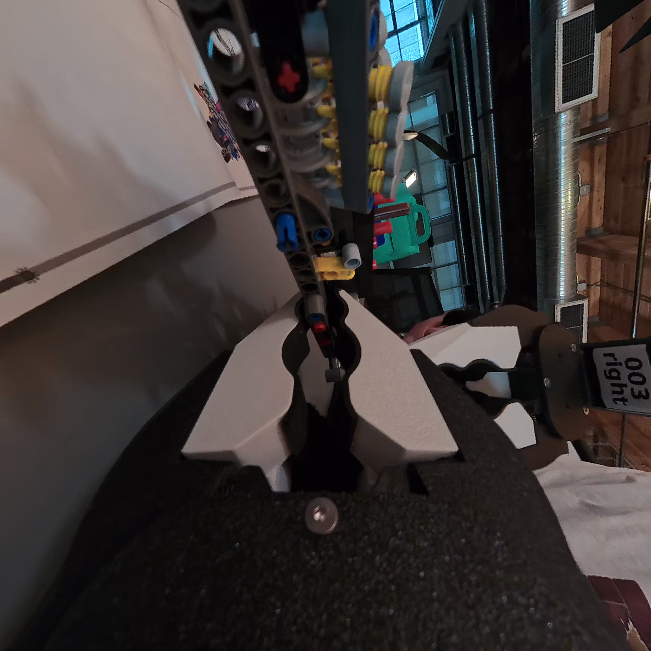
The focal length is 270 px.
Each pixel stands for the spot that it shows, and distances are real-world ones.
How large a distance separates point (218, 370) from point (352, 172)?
0.071 metres

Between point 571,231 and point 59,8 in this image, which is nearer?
point 59,8

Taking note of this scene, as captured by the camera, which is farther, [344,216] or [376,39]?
[344,216]

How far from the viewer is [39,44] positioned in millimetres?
83

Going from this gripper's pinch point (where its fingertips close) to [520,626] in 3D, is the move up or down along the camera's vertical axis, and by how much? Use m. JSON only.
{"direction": "down", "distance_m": 0.057}

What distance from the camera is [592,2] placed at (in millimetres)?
2325

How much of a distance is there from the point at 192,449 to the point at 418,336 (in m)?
0.164

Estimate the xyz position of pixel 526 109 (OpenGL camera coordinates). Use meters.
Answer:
(2.868, 3.096, -3.905)

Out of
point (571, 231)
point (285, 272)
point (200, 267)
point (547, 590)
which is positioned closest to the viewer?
point (547, 590)

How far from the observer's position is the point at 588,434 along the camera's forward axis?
150.74 inches

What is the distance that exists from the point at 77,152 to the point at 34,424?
0.266 feet

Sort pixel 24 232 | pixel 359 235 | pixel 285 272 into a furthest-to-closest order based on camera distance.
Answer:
pixel 285 272
pixel 359 235
pixel 24 232

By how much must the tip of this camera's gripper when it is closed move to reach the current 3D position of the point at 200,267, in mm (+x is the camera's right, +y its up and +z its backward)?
(-70, 18, -1)

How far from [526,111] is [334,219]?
18.585 ft

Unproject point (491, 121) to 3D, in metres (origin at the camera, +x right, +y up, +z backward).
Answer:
(2.752, 3.381, -4.528)

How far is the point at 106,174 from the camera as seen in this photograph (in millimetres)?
90

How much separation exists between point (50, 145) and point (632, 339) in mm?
279

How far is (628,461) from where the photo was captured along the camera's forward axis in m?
3.334

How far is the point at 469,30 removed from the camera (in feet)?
15.115

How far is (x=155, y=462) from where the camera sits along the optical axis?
0.062 m

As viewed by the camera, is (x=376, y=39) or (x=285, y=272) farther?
(x=285, y=272)

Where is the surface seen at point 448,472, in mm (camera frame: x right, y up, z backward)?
(27, -32, -60)

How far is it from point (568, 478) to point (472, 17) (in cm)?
662.0

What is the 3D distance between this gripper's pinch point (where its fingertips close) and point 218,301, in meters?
0.065

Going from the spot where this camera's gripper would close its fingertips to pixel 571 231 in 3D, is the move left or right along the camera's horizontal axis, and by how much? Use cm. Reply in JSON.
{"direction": "right", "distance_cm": 272.5}

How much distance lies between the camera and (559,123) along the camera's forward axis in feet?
8.772

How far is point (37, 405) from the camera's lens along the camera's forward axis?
0.251ft
